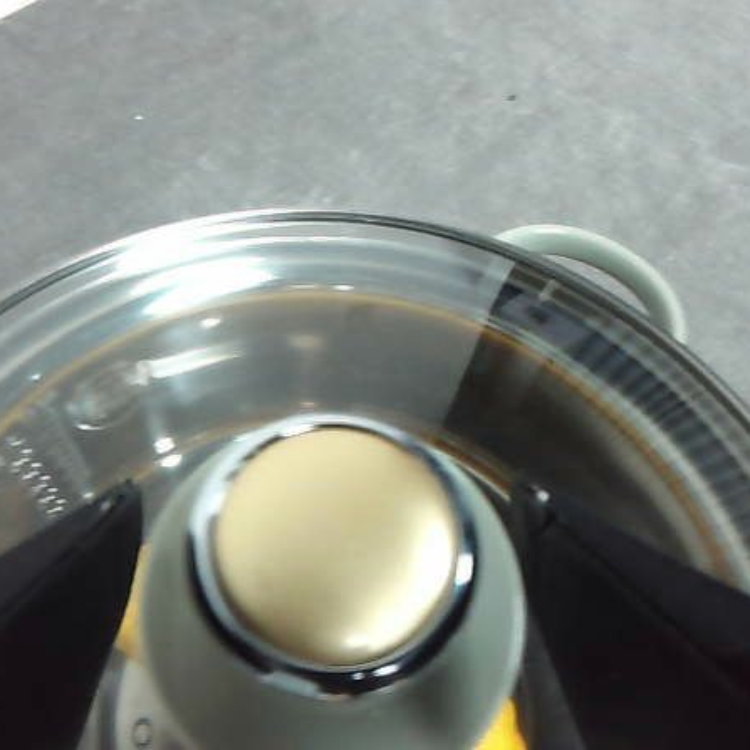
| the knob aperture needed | 0.04 m |
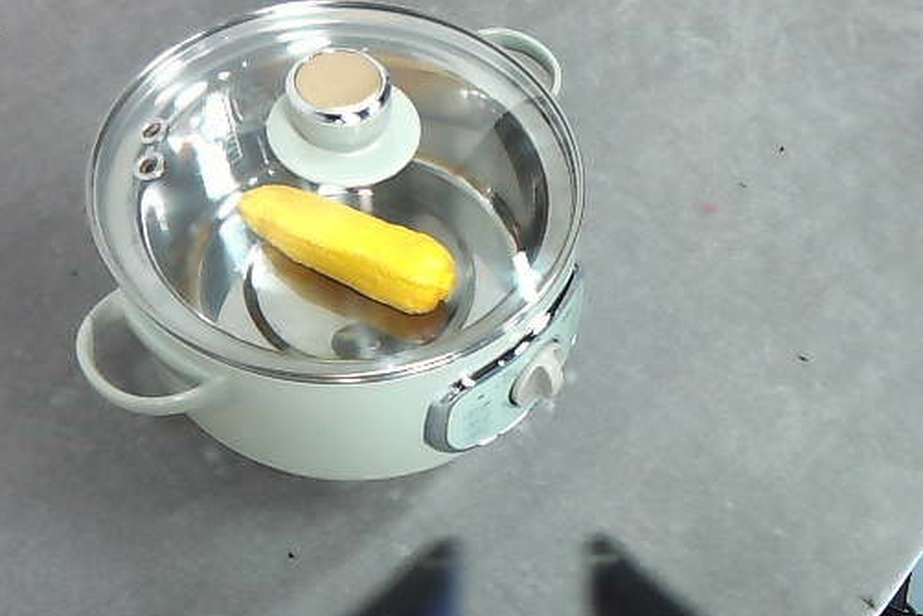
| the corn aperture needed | 0.04 m |
